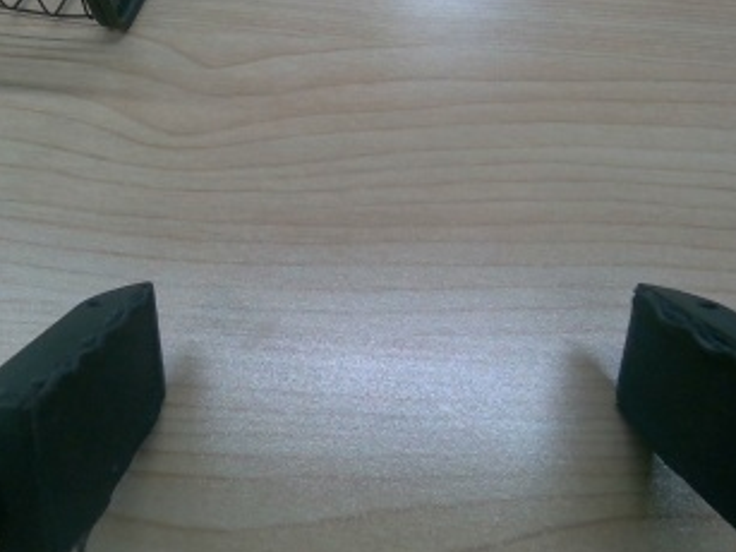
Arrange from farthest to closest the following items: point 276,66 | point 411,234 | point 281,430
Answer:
1. point 276,66
2. point 411,234
3. point 281,430

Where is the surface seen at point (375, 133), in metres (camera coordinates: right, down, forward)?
(0.002, -0.036, 0.133)

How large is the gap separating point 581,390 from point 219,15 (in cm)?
13.9

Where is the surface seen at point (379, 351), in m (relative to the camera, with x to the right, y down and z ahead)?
(0.002, 0.015, 0.107)

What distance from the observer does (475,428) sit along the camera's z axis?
101 millimetres

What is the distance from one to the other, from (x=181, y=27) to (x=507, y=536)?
0.500ft

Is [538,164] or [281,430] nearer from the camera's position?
[281,430]

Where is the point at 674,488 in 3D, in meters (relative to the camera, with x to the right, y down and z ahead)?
(0.057, 0.039, 0.098)

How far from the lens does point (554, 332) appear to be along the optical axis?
11.1cm

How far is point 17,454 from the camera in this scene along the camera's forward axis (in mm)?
52

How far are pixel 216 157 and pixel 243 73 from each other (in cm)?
2.9

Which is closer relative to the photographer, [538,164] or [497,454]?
[497,454]

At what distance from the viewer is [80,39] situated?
0.475 ft

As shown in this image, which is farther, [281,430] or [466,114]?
[466,114]

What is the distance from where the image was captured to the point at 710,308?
0.080 m

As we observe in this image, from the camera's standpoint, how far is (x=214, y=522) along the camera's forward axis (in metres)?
0.091

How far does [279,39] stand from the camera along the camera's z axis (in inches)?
5.79

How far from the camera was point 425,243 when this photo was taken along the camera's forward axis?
11.9 cm

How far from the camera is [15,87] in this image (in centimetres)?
13.6

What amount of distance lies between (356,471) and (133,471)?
41 mm

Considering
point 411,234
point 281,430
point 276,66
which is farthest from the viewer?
point 276,66

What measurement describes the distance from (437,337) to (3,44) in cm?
14.6

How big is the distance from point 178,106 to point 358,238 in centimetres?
6.2
